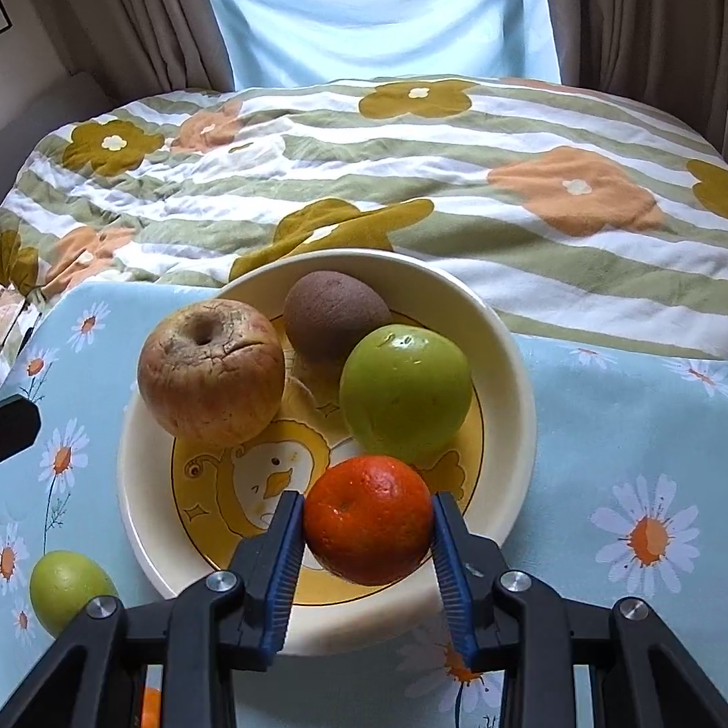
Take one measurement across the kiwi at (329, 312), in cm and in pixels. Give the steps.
Actual size ≈ 4.6 cm
Edges: (292, 343), (366, 283)
Size in pixels = √((366 − 292)² + (343 − 283)²) = 95 px
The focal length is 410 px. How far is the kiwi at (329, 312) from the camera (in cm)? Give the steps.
Distance = focal length × actual size / size in pixels = 410 × 4.6 / 95 = 19.9 cm
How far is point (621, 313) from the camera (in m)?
0.407
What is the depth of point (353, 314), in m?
0.186
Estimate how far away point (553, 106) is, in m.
0.637
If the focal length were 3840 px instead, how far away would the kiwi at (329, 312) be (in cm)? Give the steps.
Distance = focal length × actual size / size in pixels = 3840 × 4.6 / 95 = 185.9 cm
